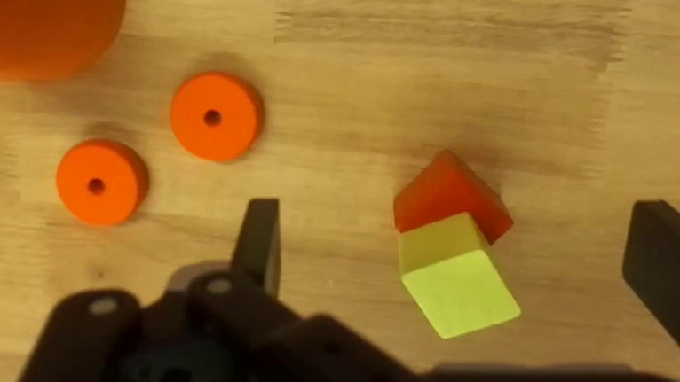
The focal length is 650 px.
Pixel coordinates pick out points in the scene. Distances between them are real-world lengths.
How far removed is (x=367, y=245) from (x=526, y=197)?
0.070 meters

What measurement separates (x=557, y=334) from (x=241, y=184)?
6.03 inches

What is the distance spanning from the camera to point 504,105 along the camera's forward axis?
260 mm

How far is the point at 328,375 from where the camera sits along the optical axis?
0.087 meters

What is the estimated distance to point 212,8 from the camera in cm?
25.3

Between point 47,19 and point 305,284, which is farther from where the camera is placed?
point 305,284

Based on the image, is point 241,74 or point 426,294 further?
point 241,74

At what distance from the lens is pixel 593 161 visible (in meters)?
0.266

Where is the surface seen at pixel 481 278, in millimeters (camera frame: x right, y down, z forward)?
(46, 28, 216)

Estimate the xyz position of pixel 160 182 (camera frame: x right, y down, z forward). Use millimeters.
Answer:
(-77, -4, 279)

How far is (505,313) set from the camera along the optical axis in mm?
220

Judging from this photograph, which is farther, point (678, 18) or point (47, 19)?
point (678, 18)

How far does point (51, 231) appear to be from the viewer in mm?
290

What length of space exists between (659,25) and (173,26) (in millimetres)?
189

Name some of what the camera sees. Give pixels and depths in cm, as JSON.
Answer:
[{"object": "yellow block", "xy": [456, 285], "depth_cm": 21.8}, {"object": "orange block", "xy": [443, 192], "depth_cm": 24.1}]

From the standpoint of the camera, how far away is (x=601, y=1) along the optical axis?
245 mm

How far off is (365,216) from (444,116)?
2.14 inches

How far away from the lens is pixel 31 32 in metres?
0.207
